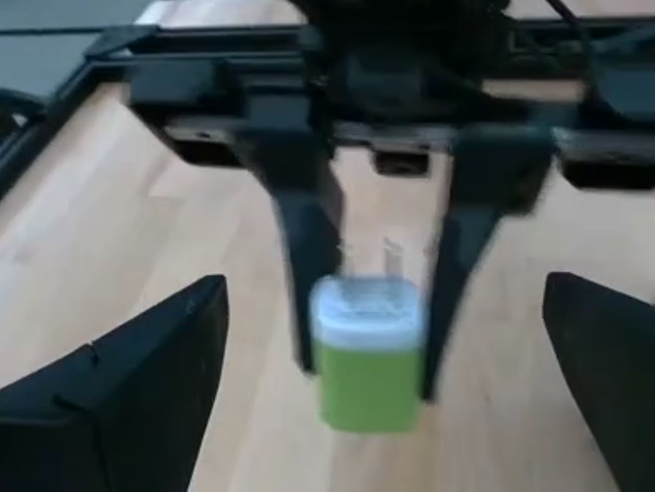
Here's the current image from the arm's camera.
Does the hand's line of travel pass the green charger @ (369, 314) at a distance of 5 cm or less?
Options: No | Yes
Yes
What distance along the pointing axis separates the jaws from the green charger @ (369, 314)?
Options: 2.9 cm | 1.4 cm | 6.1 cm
2.9 cm
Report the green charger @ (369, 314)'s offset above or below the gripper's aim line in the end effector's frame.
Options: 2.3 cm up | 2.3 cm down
2.3 cm down
